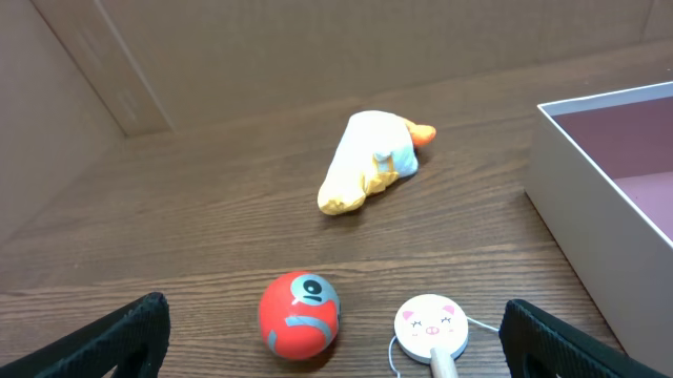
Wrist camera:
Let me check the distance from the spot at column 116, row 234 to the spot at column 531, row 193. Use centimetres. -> 47.9 cm
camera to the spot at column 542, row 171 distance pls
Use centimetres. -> 28.5 cm
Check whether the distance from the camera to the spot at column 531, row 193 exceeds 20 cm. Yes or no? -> yes
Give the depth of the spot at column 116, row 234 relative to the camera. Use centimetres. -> 43.0 cm
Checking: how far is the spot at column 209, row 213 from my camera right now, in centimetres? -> 41.9 cm
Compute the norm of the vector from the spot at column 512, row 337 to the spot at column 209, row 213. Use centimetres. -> 38.8 cm
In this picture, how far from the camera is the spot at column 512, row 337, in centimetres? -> 9.0 cm
